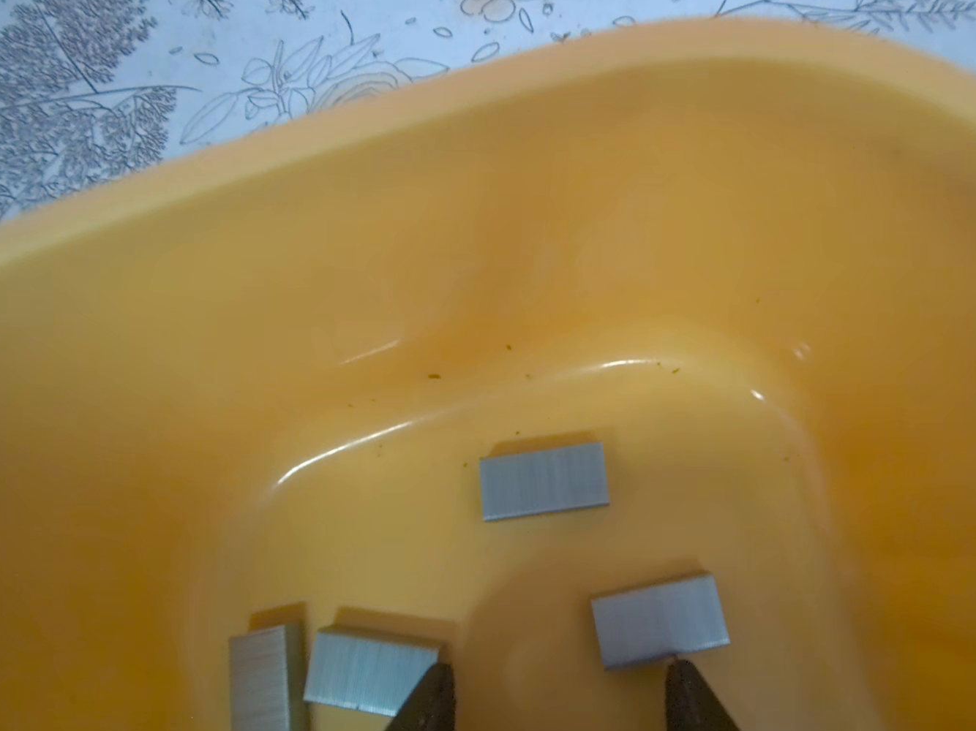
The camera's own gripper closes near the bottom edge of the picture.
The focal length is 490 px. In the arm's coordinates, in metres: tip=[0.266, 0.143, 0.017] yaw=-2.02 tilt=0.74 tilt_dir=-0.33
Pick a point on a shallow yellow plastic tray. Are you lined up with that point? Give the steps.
Shallow yellow plastic tray: at (169, 289)
Where the gripper would land if lowered straight down: (557, 686)
Offset right in the image: about -0.045 m
Offset up in the image: about 0.056 m
Image right, in the arm's axes = (cos(yaw), sin(yaw)) = (cos(-2.02), sin(-2.02)) = (-0.434, -0.901)
Image up, in the arm's axes = (-sin(yaw), cos(yaw)) = (0.901, -0.434)
Move = offset right * image right + offset up * image up = -0.045 * (-0.434, -0.901) + 0.056 * (0.901, -0.434) = (0.070, 0.016) m
Target = tip + move = (0.266, 0.143) + (0.070, 0.016) = (0.336, 0.159) m
Distance to move = sqrt(0.070^2 + 0.016^2) = 0.072 m
Lined up (within 0.02 m)? 0.072 >= 0.02, so no
